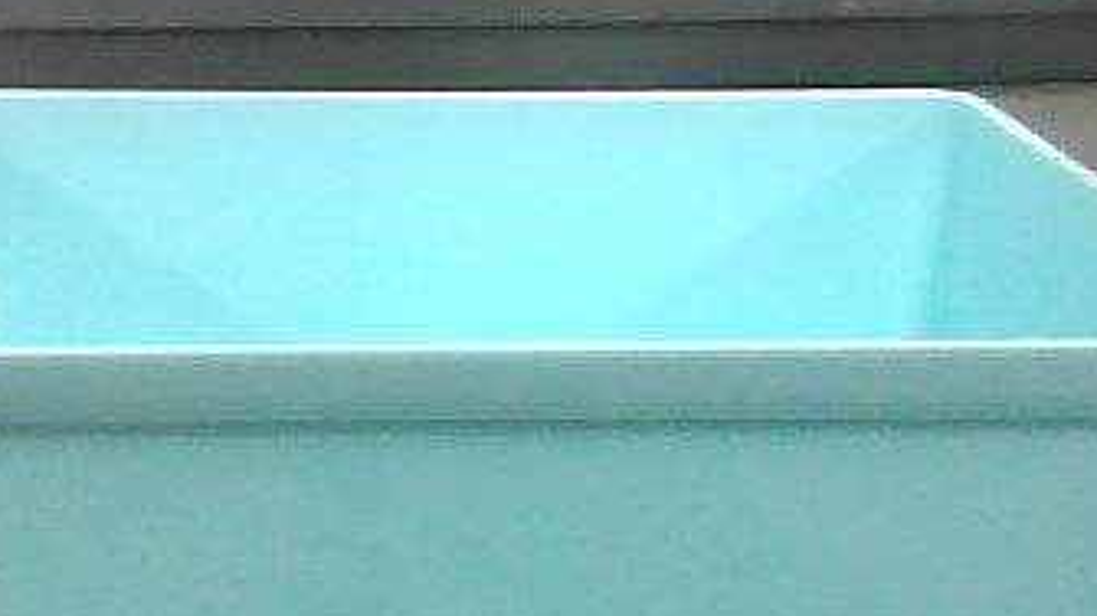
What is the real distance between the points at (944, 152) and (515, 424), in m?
0.261
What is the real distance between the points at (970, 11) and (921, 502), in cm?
82.0
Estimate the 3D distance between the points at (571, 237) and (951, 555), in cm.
23.8
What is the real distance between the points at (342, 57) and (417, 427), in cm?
81.8
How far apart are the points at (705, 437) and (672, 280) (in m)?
0.233
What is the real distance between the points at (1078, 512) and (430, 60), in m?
0.828
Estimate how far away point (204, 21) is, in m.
1.027
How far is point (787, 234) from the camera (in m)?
0.490
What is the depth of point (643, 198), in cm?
48.9
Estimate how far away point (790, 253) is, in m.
0.492
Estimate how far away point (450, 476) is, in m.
0.279
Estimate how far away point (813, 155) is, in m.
0.483
